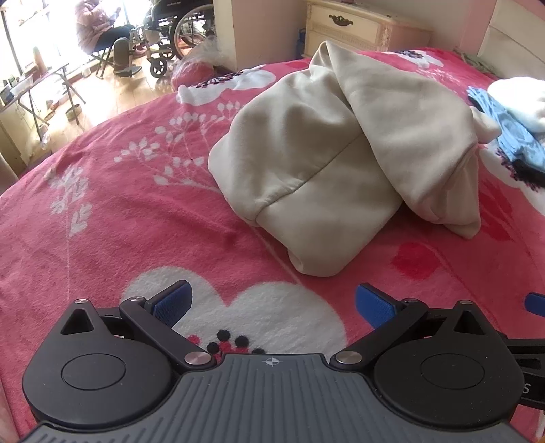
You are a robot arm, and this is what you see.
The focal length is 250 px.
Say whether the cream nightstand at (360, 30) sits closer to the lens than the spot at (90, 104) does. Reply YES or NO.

YES

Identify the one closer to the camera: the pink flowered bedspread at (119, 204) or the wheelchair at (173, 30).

The pink flowered bedspread

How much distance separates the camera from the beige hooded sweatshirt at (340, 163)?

About 25.4 centimeters

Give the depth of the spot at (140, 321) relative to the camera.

About 7.6 centimeters

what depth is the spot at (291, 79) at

About 29.6 centimeters

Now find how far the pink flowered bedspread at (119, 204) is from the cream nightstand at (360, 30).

About 114.4 centimeters

